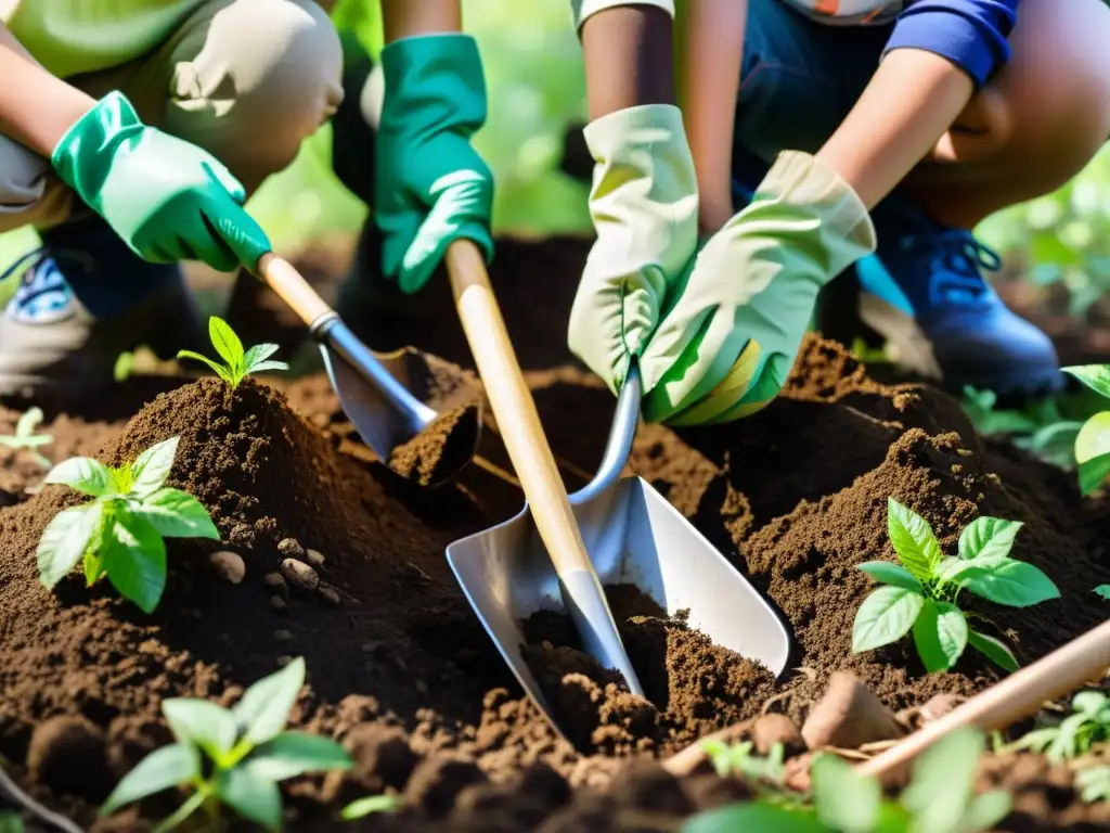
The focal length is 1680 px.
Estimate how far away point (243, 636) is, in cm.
91.7
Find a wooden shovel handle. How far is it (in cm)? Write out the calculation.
Position in the image: (513, 410)
Opposite edges: (456, 240), (572, 569)
Size in the image = sqrt((572 - 456)^2 + (569 - 240)^2) = 349 px
True size ≈ 22.3 cm
Distance = focal length * true size / size in the image = 1680 * 22.3 / 349 = 107.3 cm
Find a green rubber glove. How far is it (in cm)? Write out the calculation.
Position in the image: (634, 233)
Opposite edges: (609, 386), (656, 104)
Size in the image = sqrt((656 - 609)^2 + (386 - 104)^2) = 286 px
True size ≈ 19.5 cm
Distance = focal length * true size / size in the image = 1680 * 19.5 / 286 = 114.5 cm
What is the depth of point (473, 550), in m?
0.997
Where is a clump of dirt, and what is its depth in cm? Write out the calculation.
Position in the image: (438, 447)
Opposite edges: (402, 476), (480, 415)
Size in the image = sqrt((480 - 402)^2 + (476 - 415)^2) = 99 px
True size ≈ 6.8 cm
Distance = focal length * true size / size in the image = 1680 * 6.8 / 99 = 115.4 cm
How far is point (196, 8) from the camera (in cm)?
127.4
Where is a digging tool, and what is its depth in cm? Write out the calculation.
Position in the image: (617, 559)
Opposite edges: (451, 546), (774, 612)
Size in the image = sqrt((774 - 451)^2 + (612 - 546)^2) = 330 px
True size ≈ 20.3 cm
Distance = focal length * true size / size in the image = 1680 * 20.3 / 330 = 103.3 cm
